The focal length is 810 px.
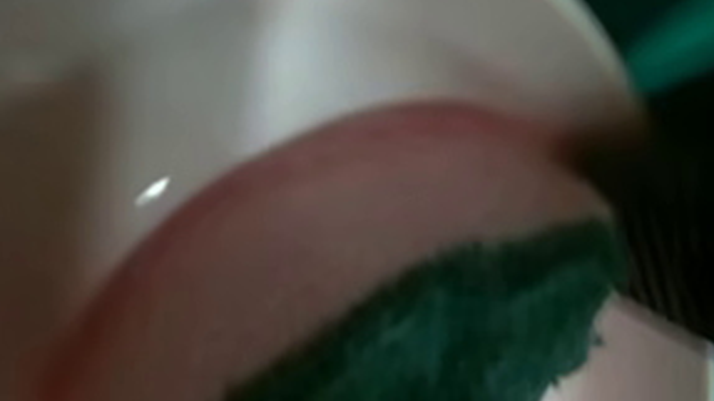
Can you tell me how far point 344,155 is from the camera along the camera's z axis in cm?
7.8

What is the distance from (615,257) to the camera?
0.247 feet

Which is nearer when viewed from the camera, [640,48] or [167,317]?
[167,317]

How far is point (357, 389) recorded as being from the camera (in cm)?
7.1

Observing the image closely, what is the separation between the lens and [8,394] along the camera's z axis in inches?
3.08

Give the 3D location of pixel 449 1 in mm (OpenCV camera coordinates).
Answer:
(9, -19, 76)

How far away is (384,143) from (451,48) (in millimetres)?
11

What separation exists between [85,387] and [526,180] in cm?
4.6

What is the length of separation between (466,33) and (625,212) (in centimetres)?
2.3

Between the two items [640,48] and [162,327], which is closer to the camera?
[162,327]

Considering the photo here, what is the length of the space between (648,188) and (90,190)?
49mm

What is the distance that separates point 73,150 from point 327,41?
0.024 metres

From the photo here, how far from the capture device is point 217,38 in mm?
71

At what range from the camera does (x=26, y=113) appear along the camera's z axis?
6.9 cm

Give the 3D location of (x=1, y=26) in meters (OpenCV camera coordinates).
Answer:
(-0.027, -0.014, 0.066)

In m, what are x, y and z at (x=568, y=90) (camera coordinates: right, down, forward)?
(0.021, -0.011, 0.079)

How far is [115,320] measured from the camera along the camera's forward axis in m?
0.076

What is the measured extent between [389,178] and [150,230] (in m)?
0.023

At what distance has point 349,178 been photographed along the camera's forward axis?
0.078m

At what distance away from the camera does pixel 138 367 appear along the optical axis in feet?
0.243
